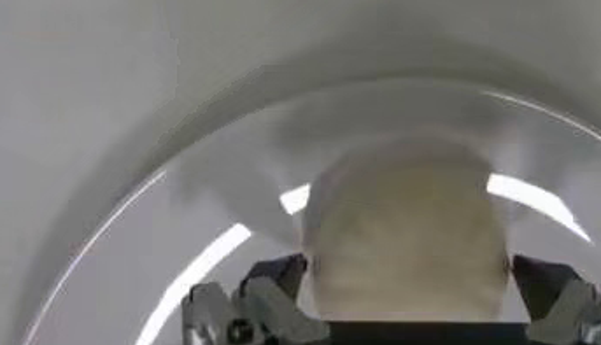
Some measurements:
measured depth of pixel (120,261): 23.0 centimeters
pixel (128,226) depth estimate: 22.8 centimeters
straight-line distance pixel (120,261) to pixel (423,76): 14.1 centimeters
pixel (433,23) ↔ pixel (41,274) distance: 19.0 centimeters
viewer distance to pixel (423,76): 24.4 centimeters
pixel (190,53) distance from lens: 24.5 centimeters
pixel (46,20) z-depth: 24.5 centimeters
